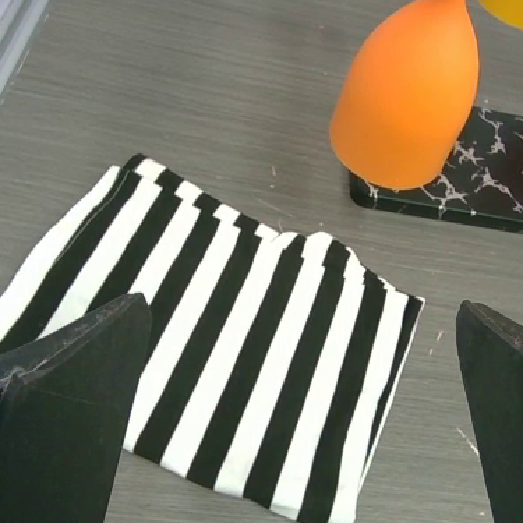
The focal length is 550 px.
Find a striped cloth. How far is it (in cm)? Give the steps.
Position in the image: (279, 342)
Endpoints: (29, 255), (387, 414)
Span in pixels = √((387 - 29)² + (414 - 255)²) = 392 px
Physical span ≈ 28.8 cm
Distance = focal length · physical span / span in pixels = 550 · 28.8 / 392 = 40.4 cm
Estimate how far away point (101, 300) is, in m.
0.397
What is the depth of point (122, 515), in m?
0.341
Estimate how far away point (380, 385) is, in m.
0.407
